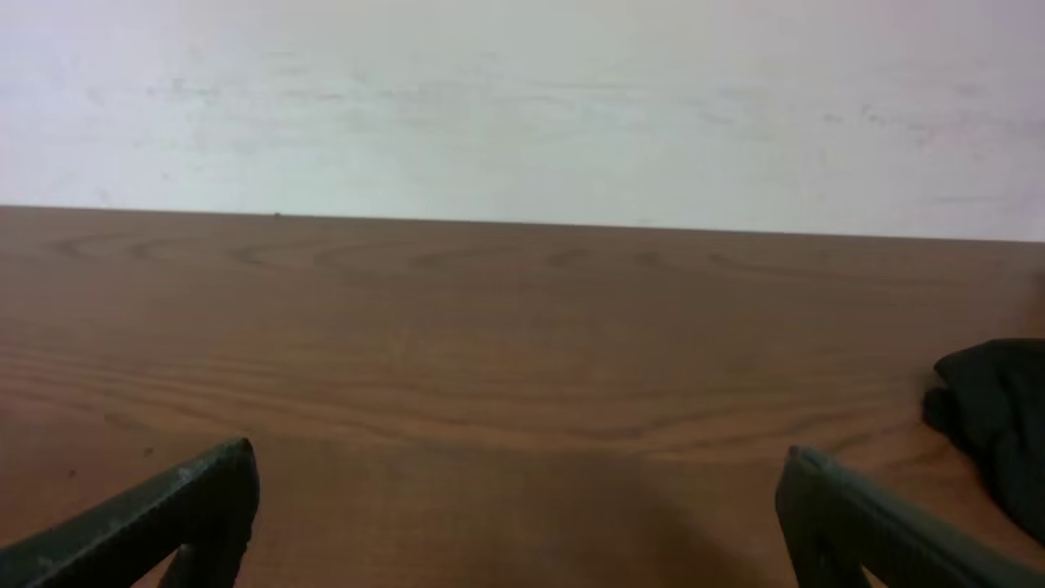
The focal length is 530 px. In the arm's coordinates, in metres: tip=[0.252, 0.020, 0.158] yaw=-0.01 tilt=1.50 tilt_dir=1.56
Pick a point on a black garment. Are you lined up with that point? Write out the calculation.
Black garment: pixel (985, 410)
Spot straight below the gripper: below the picture
Offset right in the picture ≈ 0.274 m
Offset up in the picture ≈ 0.175 m
Picture right, in the arm's axes = (cos(yaw), sin(yaw)) = (cos(-0.01), sin(-0.01)) = (1.000, -0.010)
Picture up, in the arm's axes = (-sin(yaw), cos(yaw)) = (0.010, 1.000)
Move = offset right · picture right + offset up · picture up = 0.274 · (1.000, -0.010) + 0.175 · (0.010, 1.000) = (0.276, 0.172) m
Goal = tip + move = (0.252, 0.020) + (0.276, 0.172) = (0.528, 0.192) m
Distance to move = √(0.276² + 0.172²) = 0.325 m
Lined up (within 0.02 m)? 0.325 ≥ 0.02, so no
